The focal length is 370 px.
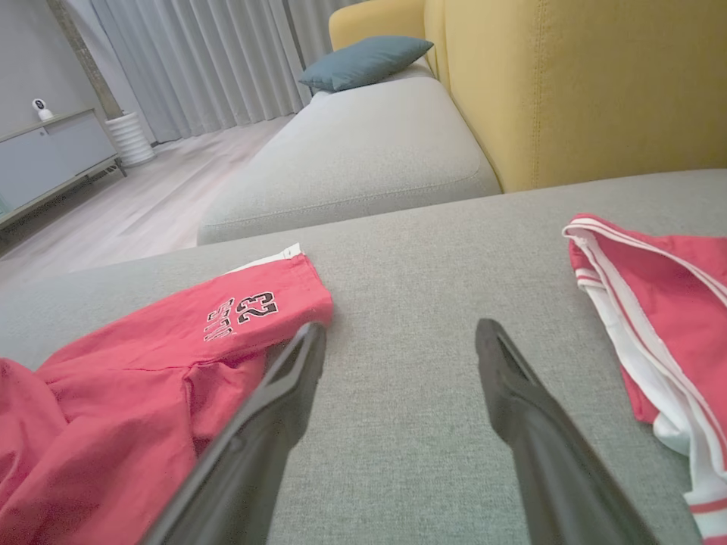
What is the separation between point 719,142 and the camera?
0.473 meters

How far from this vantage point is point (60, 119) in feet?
8.283

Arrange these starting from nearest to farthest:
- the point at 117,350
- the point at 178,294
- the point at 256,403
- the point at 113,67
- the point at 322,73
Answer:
1. the point at 256,403
2. the point at 117,350
3. the point at 178,294
4. the point at 322,73
5. the point at 113,67

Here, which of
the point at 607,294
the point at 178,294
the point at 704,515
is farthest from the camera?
the point at 178,294

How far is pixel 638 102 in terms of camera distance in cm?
45.4

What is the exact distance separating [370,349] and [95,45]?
14.111ft

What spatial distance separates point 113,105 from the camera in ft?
10.326

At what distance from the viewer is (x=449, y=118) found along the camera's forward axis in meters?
0.886

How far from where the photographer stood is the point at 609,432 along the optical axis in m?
0.170

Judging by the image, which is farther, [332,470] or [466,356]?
[466,356]

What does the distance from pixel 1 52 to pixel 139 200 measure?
140.1cm

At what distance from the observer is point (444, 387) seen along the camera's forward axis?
214 mm

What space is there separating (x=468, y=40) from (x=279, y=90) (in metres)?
3.148

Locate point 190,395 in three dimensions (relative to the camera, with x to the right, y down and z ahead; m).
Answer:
(-0.098, 0.070, 0.213)

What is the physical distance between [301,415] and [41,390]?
0.815ft

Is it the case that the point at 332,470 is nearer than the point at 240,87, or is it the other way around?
the point at 332,470

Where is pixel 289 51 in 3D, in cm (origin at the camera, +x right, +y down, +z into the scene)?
(-63.9, -193.2, 345.8)

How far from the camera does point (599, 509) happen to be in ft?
0.171

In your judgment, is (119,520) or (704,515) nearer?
(704,515)

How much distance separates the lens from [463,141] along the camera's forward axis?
730 millimetres

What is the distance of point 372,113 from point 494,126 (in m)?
0.464

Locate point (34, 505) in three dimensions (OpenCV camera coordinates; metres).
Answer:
(-0.148, 0.104, 0.163)

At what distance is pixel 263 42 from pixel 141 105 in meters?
1.361
